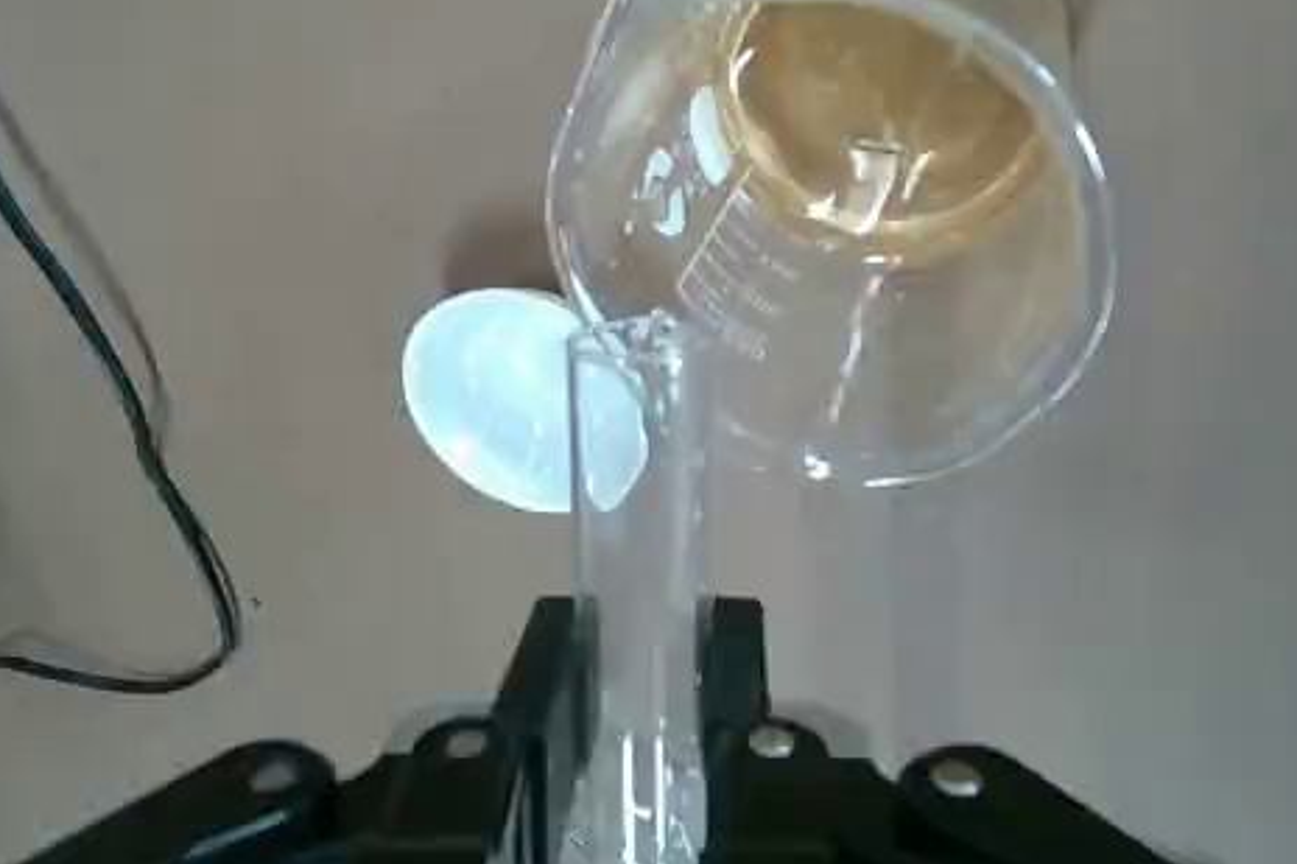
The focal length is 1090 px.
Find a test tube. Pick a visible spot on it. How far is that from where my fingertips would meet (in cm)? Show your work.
Where the fingertips would meet: pixel (651, 655), depth ~ 15.6 cm
Test tube: pixel (638, 373), depth ~ 13.8 cm
Ahead = object depth - fingertip depth = 13.8 - 15.6 = -1.8 cm
Right of the fingertips ~ -0.1 cm
Down from the fingertips ~ -4.2 cm
Straight-line distance = sqrt(ahead**2 + right**2 + down**2) = sqrt((-1.8)**2 + (-0.1)**2 + (-4.2)**2) = 4.6 cm
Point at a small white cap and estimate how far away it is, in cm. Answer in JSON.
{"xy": [484, 359], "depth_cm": 27.4}
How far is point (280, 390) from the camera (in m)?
0.329
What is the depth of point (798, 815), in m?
0.097
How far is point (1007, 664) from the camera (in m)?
0.309
